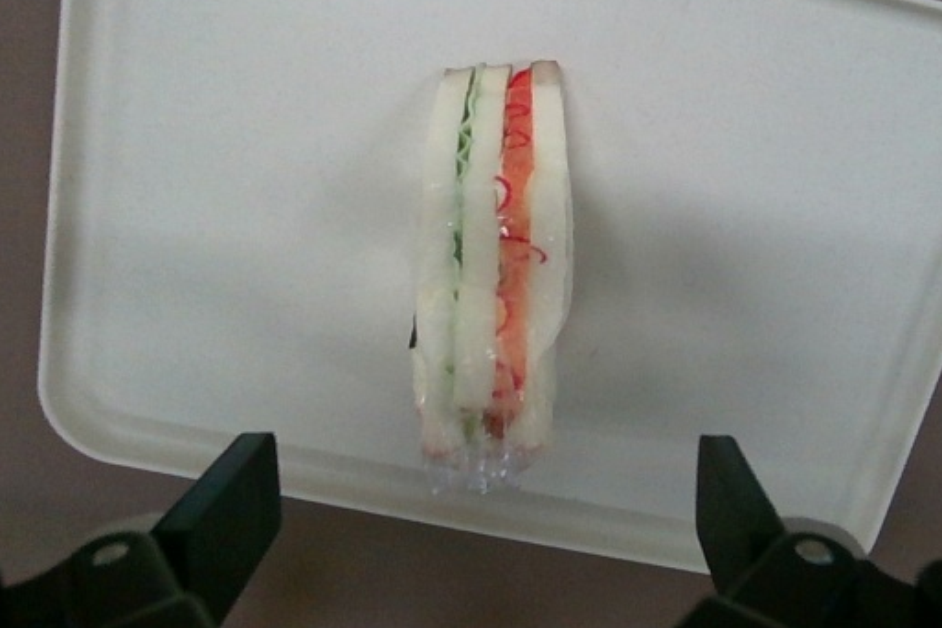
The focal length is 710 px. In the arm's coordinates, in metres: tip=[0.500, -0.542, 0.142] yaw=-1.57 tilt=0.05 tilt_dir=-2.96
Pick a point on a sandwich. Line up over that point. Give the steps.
Sandwich: at (494, 269)
Where the gripper would land: (505, 339)
Offset right in the image: about -0.004 m
Offset up in the image: about 0.022 m
Image right, in the arm's axes = (cos(yaw), sin(yaw)) = (cos(-1.57), sin(-1.57)) = (0.001, -1.000)
Image up, in the arm's axes = (-sin(yaw), cos(yaw)) = (1.000, 0.001)
Move = offset right * image right + offset up * image up = -0.004 * (0.001, -1.000) + 0.022 * (1.000, 0.001) = (0.022, 0.004) m
Goal = tip + move = (0.500, -0.542) + (0.022, 0.004) = (0.522, -0.538) m
Length of the move = sqrt(0.022^2 + 0.004^2) = 0.022 m
Lined up before moving (within 0.02 m)? 0.022 >= 0.02, so no
